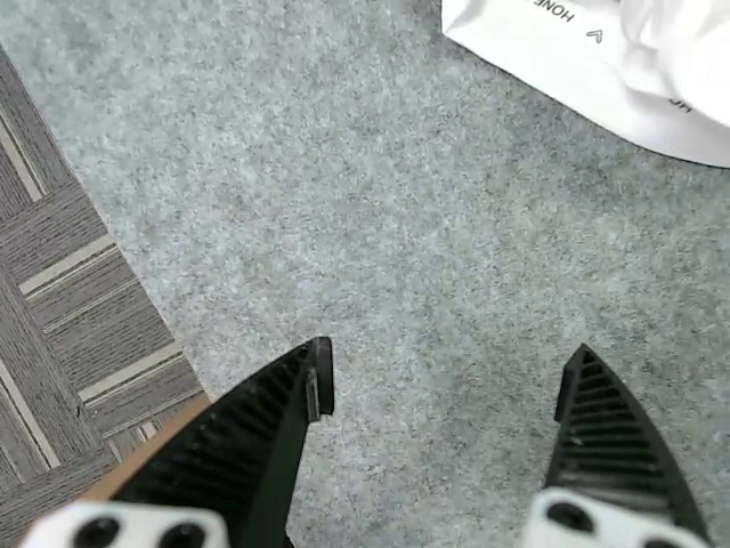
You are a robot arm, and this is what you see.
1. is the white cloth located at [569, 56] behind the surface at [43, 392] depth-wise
no
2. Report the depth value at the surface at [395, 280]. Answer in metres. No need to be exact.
Approximately 0.19 m.
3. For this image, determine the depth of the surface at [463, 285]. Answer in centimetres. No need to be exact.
It's about 19 cm away.
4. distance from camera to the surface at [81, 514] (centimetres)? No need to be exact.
Close to 7 cm.
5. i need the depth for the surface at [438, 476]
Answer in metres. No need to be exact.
Around 0.20 m.
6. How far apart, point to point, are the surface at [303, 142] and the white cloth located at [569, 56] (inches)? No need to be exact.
About 4 in.
